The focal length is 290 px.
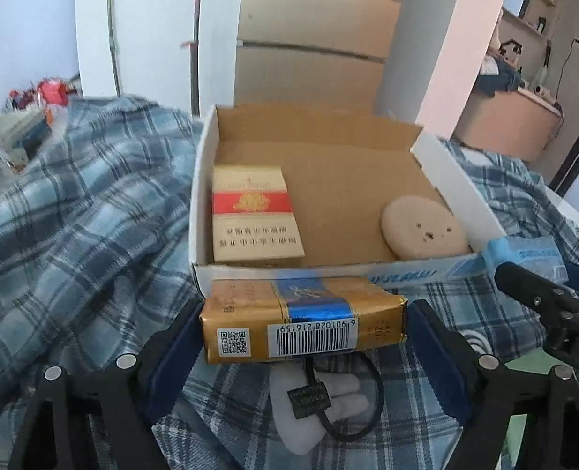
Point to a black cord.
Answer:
(308, 409)

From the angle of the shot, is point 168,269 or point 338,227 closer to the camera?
point 168,269

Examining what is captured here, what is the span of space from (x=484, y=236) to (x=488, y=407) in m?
0.210

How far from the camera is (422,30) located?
0.923 metres

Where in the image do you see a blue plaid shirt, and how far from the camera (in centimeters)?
[64, 227], 16.4 centimeters

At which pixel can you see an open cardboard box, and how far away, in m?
[458,175], 0.246 m

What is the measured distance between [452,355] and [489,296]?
17.5 cm

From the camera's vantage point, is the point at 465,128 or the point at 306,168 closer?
the point at 306,168

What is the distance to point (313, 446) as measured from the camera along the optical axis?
10.6 cm

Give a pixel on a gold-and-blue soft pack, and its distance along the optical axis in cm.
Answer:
[303, 320], 10.3 cm

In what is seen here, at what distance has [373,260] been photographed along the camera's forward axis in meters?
0.204

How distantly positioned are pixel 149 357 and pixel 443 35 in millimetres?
1270

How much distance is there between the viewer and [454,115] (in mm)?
1077

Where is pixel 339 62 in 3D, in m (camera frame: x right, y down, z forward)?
(0.160, -0.573, 0.822)

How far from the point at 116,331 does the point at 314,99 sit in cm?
96.7

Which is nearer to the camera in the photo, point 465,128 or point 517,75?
point 517,75

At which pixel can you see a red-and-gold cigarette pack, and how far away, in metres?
(254, 212), 0.189 metres

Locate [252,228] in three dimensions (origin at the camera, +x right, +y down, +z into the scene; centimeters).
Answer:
(-2.3, -0.4, 18.0)

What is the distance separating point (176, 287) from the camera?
0.168 metres

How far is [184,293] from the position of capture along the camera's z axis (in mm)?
166

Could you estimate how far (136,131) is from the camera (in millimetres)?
261

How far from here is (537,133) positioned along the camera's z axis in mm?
1112
